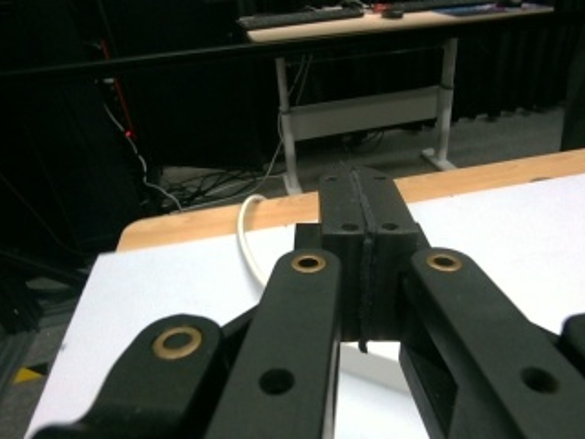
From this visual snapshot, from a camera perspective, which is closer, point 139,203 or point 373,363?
point 373,363

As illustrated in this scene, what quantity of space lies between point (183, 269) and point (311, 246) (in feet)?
1.136

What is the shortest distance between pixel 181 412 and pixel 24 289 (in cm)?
159.5

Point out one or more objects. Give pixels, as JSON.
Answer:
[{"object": "cord", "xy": [242, 235]}]

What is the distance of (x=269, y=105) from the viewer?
6.635 ft

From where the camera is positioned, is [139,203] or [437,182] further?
[139,203]

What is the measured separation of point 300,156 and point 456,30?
1.264m

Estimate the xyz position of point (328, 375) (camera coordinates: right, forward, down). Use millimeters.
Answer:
(5, 51, 20)

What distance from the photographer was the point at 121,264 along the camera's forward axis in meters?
0.433

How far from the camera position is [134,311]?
0.368 meters

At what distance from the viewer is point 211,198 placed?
1.979m

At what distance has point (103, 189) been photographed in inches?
59.92

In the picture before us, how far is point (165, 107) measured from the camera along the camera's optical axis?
196.7cm

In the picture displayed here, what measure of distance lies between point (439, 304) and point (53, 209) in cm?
167.2

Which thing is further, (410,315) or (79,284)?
(79,284)

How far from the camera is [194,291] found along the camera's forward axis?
0.382m

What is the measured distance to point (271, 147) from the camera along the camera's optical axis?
210.1 centimetres

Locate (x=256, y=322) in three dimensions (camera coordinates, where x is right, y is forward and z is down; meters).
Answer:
(-0.005, 0.061, 0.016)
